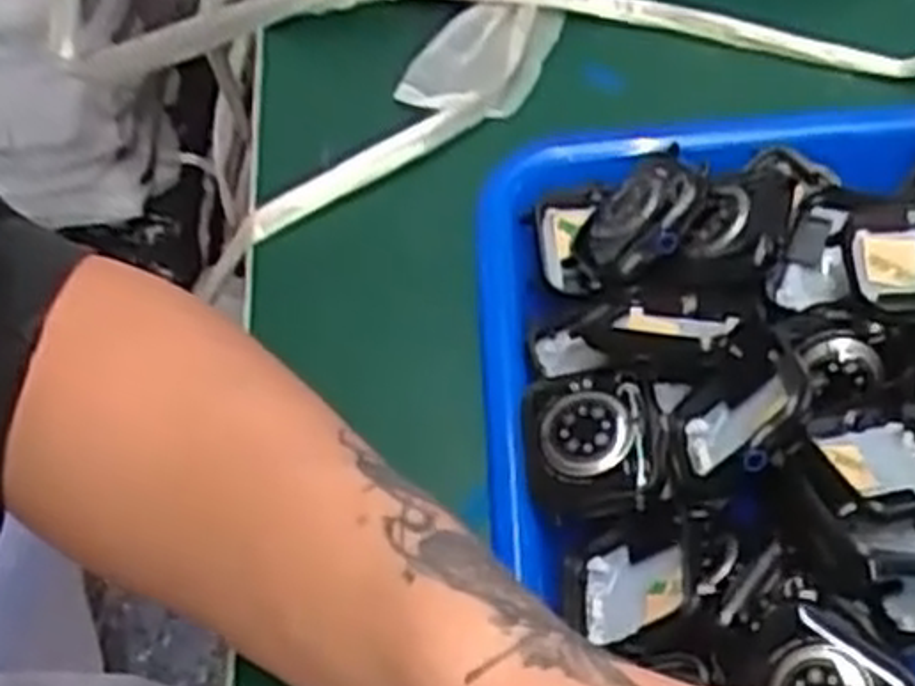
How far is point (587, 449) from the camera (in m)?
0.33
